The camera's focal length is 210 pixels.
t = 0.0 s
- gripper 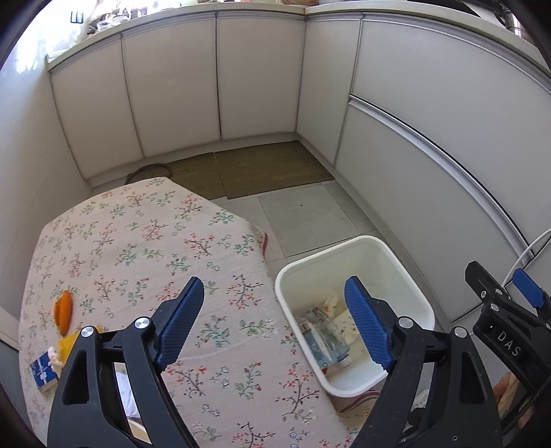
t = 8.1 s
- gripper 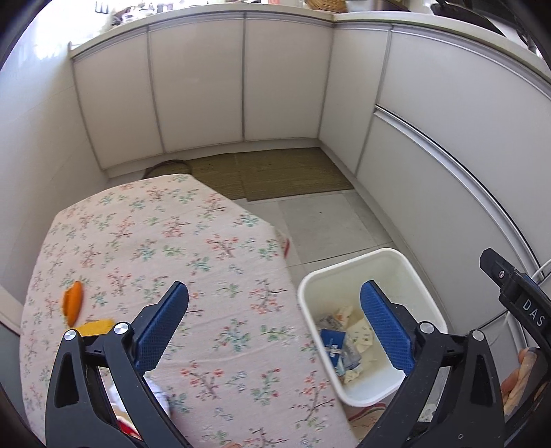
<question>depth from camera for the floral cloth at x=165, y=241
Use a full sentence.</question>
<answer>Seen from the camera, the floral cloth at x=165, y=241 lies at a depth of 344 mm.</answer>
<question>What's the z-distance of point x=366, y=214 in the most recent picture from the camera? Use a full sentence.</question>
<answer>Point x=366, y=214 in the most recent picture lies at roughly 807 mm from the camera.</answer>
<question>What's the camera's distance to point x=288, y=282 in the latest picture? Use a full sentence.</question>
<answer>From the lens, point x=288, y=282 in the latest picture is about 313 mm away.</answer>
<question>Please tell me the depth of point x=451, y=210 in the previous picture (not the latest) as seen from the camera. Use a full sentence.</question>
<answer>The range from the camera to point x=451, y=210 in the previous picture (not the latest) is 379 mm.</answer>
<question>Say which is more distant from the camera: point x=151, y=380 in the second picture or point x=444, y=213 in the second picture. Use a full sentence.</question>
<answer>Out of point x=151, y=380 in the second picture and point x=444, y=213 in the second picture, the one further from the camera is point x=444, y=213 in the second picture.</answer>
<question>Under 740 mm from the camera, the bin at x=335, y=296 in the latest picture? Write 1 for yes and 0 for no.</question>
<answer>1</answer>
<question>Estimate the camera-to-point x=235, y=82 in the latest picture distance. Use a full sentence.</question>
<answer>Point x=235, y=82 in the latest picture has a depth from the camera of 754 mm.</answer>
